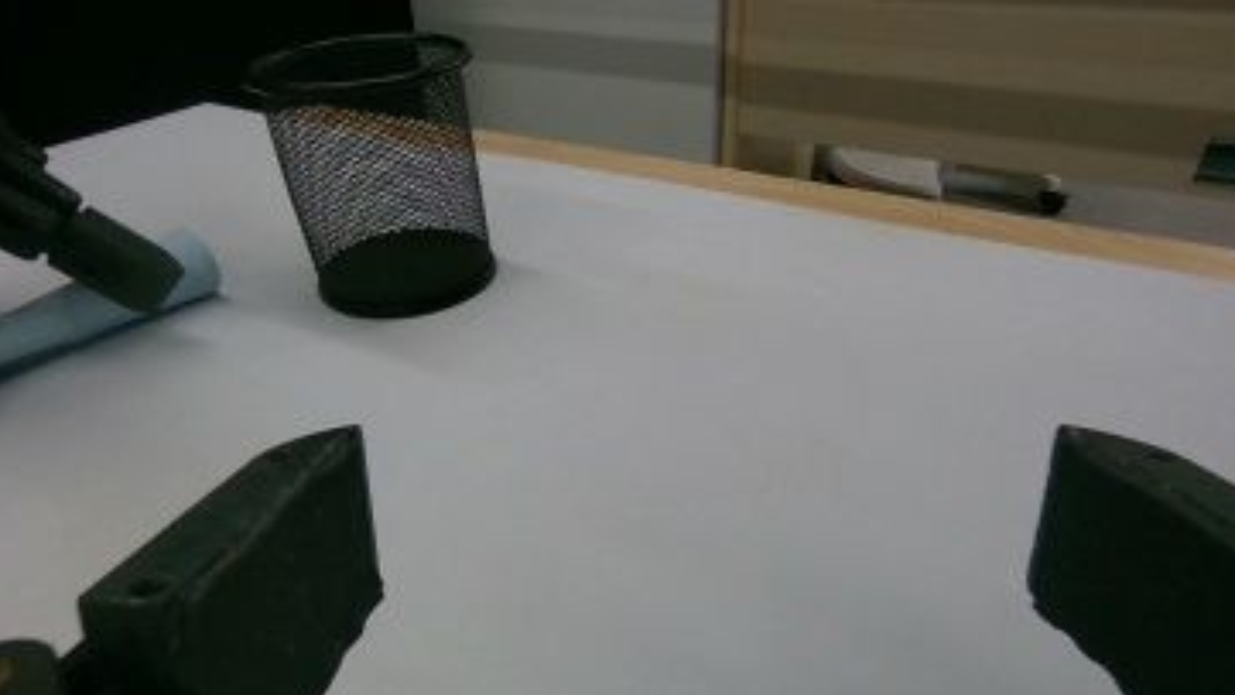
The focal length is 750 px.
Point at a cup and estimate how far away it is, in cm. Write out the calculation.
Pixel: (381, 169)
Opposite edges: (287, 187), (477, 165)
Apparent span = √((477 - 287)² + (187 - 165)²) = 191 px
True span ≈ 7.7 cm
Distance = focal length · true span / apparent span = 750 · 7.7 / 191 = 30.2 cm
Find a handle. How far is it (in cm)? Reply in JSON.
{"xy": [66, 316], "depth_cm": 30.3}
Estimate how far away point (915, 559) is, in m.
0.206
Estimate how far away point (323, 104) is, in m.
0.271
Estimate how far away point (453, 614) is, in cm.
19.6
